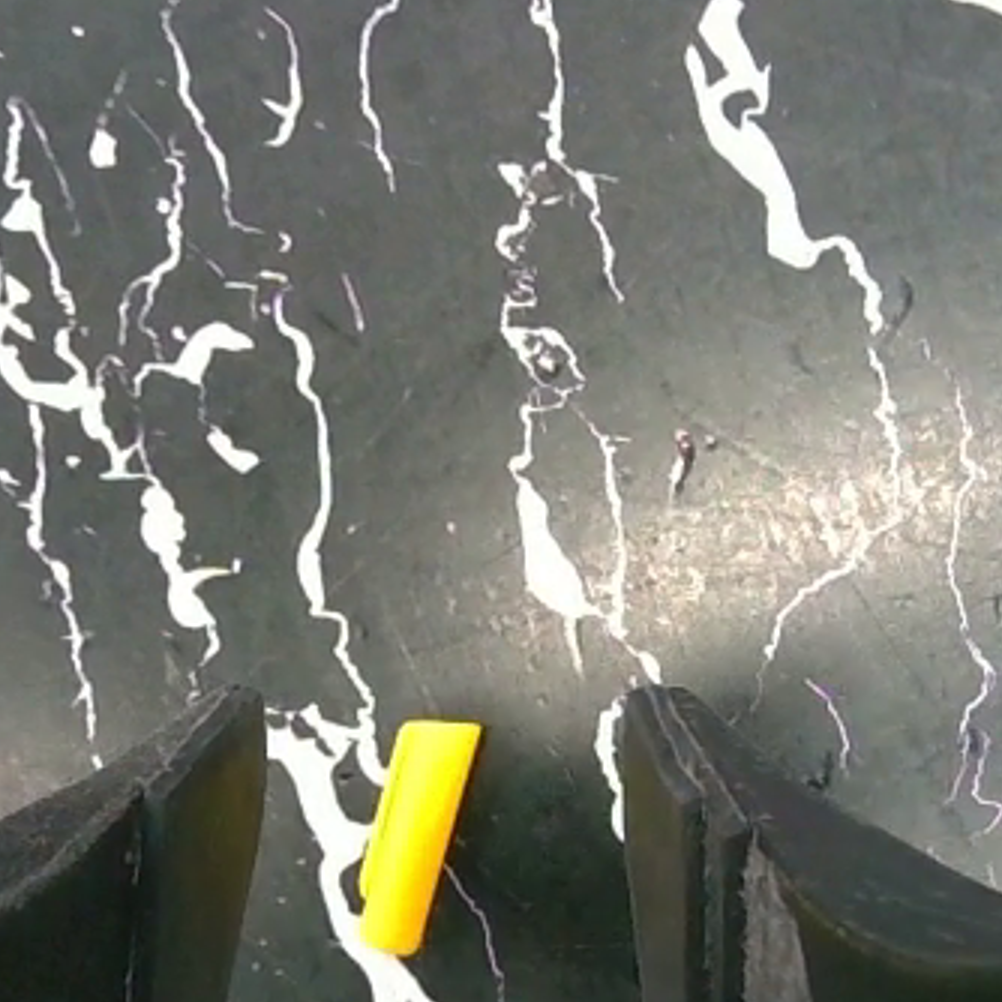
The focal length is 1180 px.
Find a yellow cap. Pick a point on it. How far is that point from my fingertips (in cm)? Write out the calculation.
Where the fingertips would meet: at (441, 708), depth ≈ 14.9 cm
Yellow cap: at (433, 757), depth ≈ 20.5 cm
Ahead = object depth - fingertip depth = 20.5 - 14.9 = 5.6 cm
Right of the fingertips ≈ -0.4 cm
Down from the fingertips ≈ 1.5 cm
Total distance = sqrt(ahead^2 + right^2 + down^2) = sqrt(5.6^2 + (-0.4)^2 + 1.5^2) = 5.8 cm
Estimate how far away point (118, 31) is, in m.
0.234
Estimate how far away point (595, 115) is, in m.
0.214
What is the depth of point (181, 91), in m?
0.230
